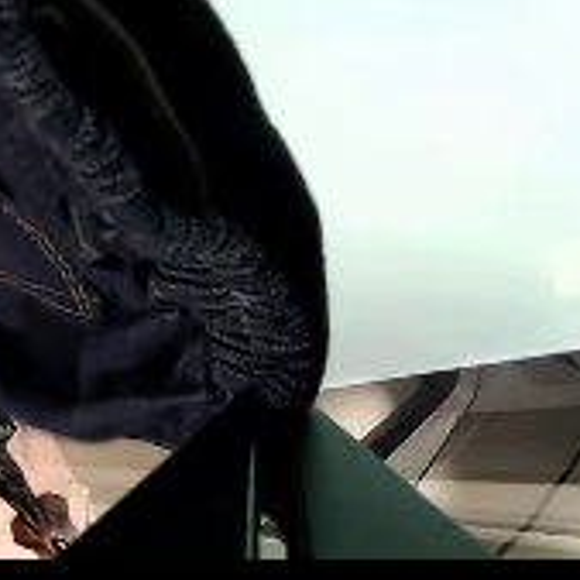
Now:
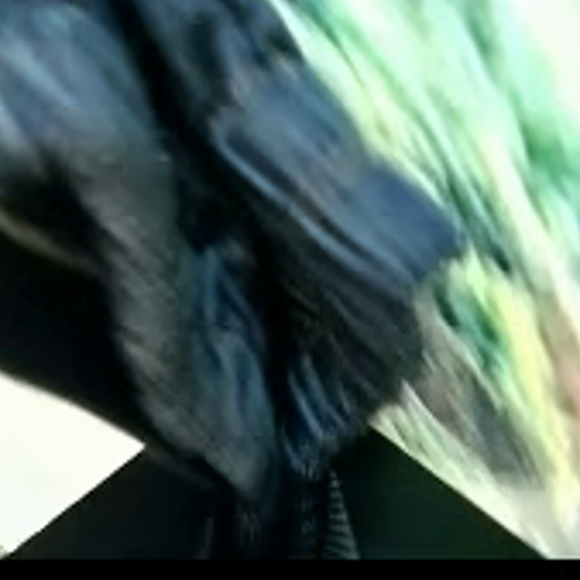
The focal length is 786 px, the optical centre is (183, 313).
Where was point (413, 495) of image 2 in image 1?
on the gripper
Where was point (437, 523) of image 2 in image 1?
on the gripper
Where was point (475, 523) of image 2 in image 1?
on the gripper
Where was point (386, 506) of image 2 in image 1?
on the gripper
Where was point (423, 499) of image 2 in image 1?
on the gripper
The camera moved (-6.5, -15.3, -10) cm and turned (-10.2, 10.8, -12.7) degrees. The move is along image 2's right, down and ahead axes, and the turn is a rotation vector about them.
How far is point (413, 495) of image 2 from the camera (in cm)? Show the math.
Same point in image 1: it moves with the camera, so can't triangulate
Depth ≈ 11.3 cm
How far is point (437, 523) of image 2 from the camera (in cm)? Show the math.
Same point in image 1: it moves with the camera, so can't triangulate
Depth ≈ 10.6 cm
